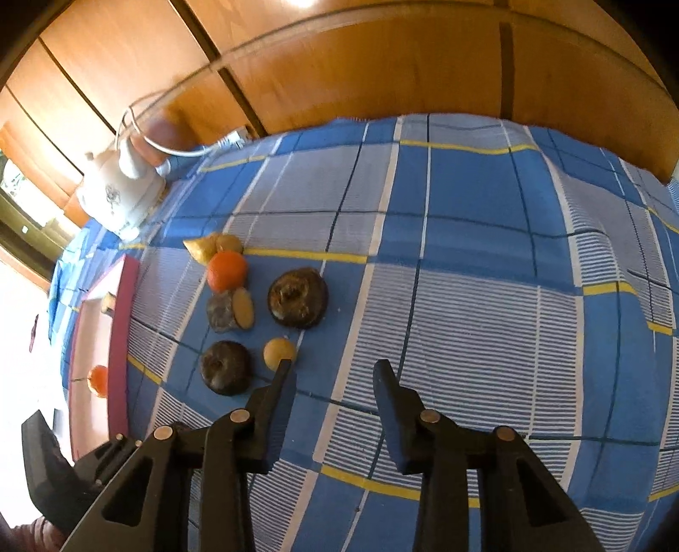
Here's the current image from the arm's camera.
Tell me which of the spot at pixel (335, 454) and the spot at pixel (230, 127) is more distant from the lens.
The spot at pixel (230, 127)
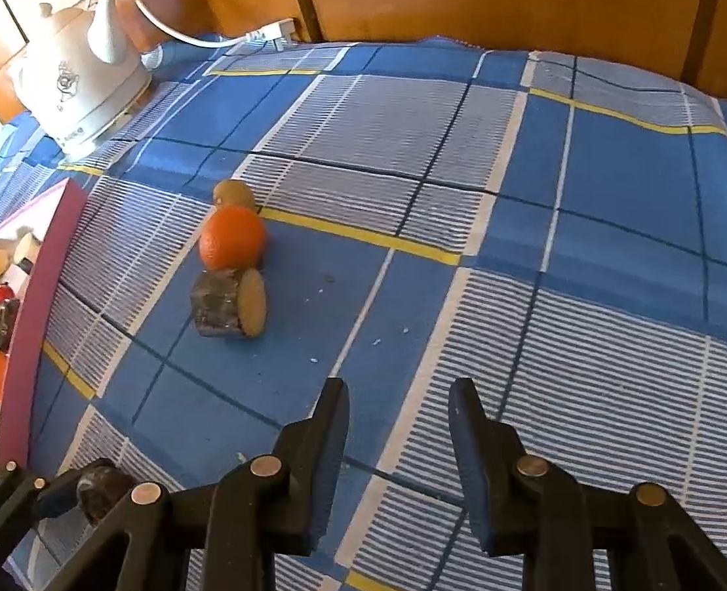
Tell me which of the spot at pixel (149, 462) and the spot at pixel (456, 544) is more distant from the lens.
The spot at pixel (149, 462)
